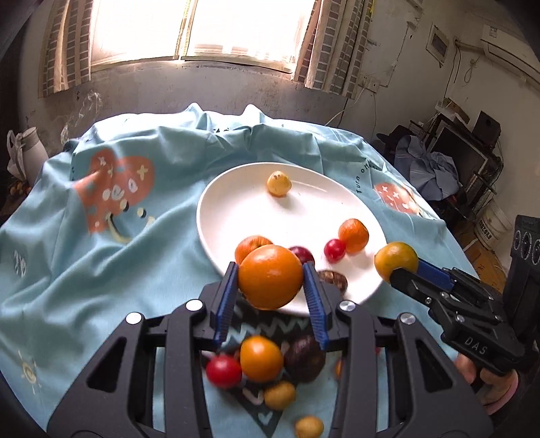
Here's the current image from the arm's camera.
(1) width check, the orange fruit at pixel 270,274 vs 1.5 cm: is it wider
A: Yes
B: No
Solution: A
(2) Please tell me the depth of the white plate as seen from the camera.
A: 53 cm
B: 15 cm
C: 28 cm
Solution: C
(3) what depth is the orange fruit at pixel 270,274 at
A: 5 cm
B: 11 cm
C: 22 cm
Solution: B
